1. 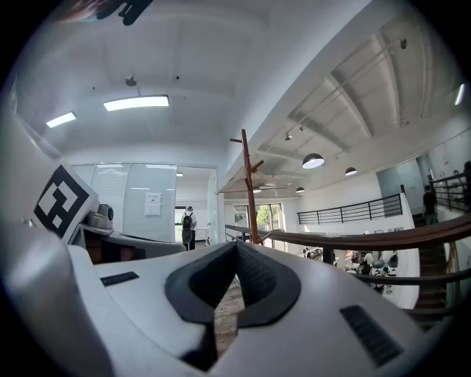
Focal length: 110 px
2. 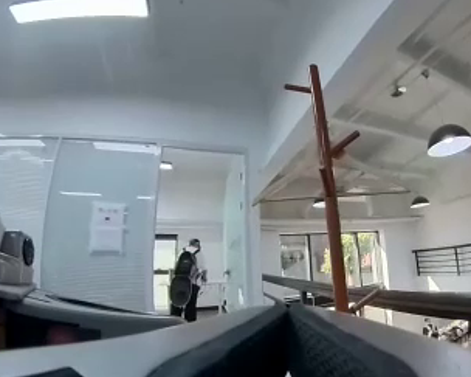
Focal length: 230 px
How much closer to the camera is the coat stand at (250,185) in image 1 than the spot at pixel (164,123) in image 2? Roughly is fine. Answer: 6 ft
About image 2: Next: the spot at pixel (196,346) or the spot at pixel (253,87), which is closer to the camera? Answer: The spot at pixel (196,346)
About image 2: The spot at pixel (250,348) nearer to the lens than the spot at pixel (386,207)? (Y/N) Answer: Y
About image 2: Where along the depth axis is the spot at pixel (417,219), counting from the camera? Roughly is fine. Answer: About 18 ft
